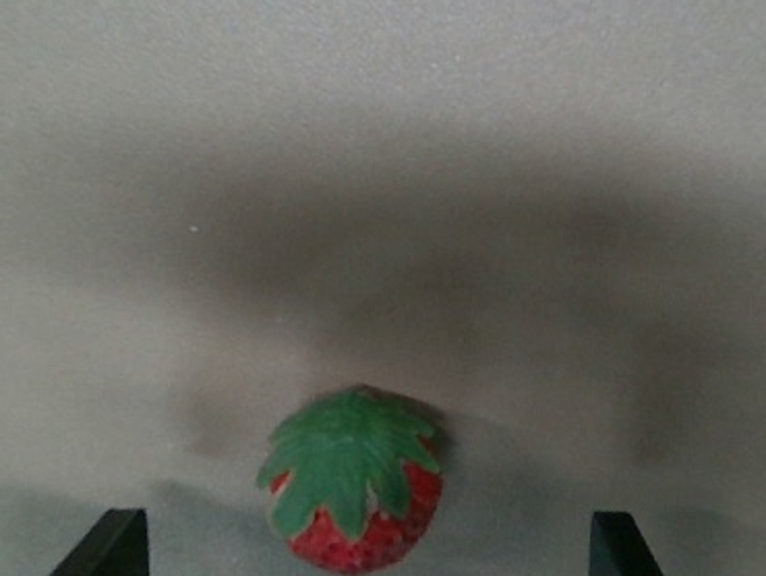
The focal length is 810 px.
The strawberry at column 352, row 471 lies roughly 1.4in from the fingertips.
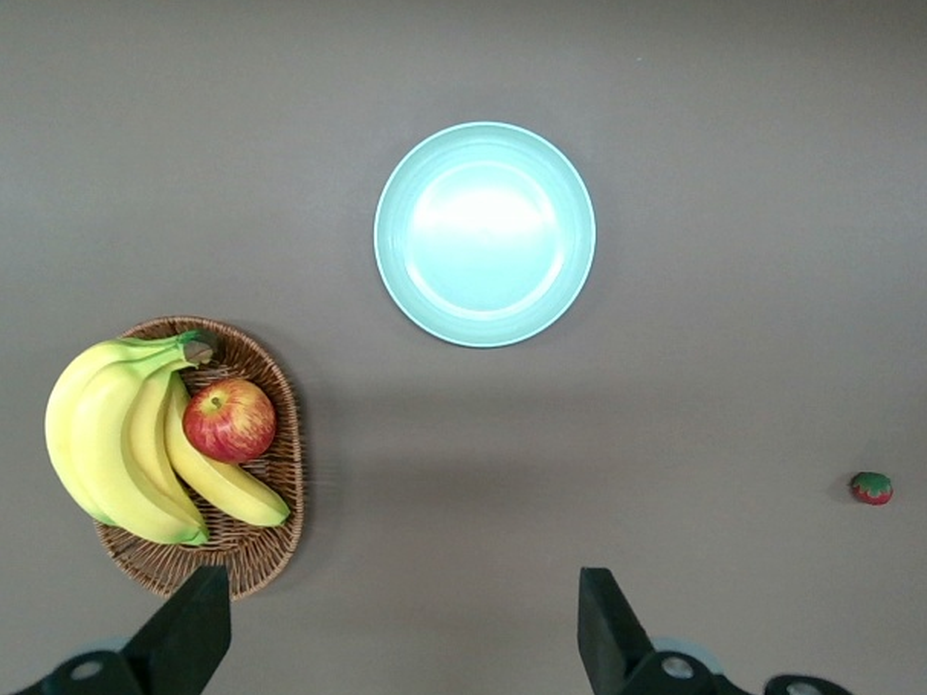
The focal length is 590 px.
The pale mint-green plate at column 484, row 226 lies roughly 16.6in from the fingertips.
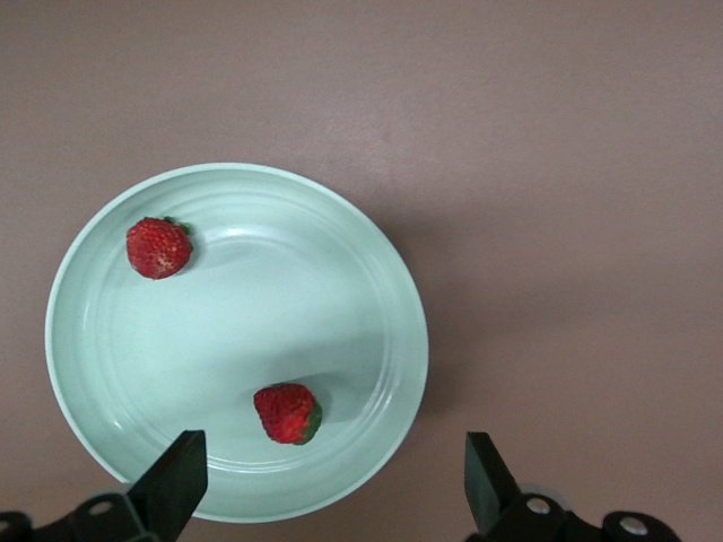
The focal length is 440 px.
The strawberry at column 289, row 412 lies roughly 3.0in from the fingertips.
